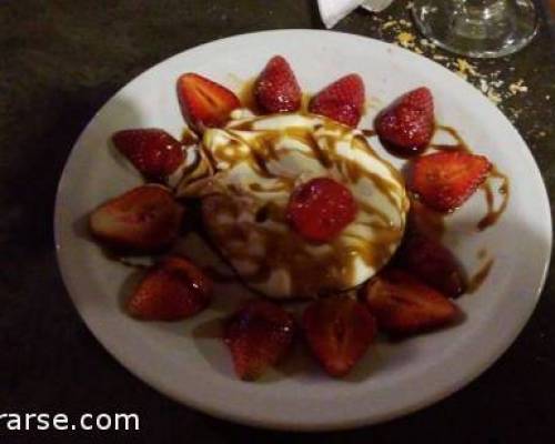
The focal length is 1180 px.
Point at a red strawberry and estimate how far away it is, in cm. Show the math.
Pixel: (138, 220)
Edges: (90, 228), (182, 212)
Apparent span = √((182 − 90)² + (228 − 212)²) = 93 px
True span ≈ 4.5 cm
Distance = focal length × true span / apparent span = 1180 × 4.5 / 93 = 57.1 cm
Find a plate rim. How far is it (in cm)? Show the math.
Pixel: (262, 420)
Edges: (58, 233), (528, 313)
Apparent span = √((528 − 58)² + (313 − 233)²) = 477 px
True span ≈ 21.1 cm
Distance = focal length × true span / apparent span = 1180 × 21.1 / 477 = 52.2 cm
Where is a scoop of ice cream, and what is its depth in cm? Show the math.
Pixel: (264, 191)
Edges: (191, 162), (397, 244)
Apparent span = √((397 − 191)² + (244 − 162)²) = 222 px
True span ≈ 11.0 cm
Distance = focal length × true span / apparent span = 1180 × 11.0 / 222 = 58.5 cm
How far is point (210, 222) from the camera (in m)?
0.581
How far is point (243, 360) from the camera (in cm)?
52.4
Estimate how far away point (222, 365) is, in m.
0.530
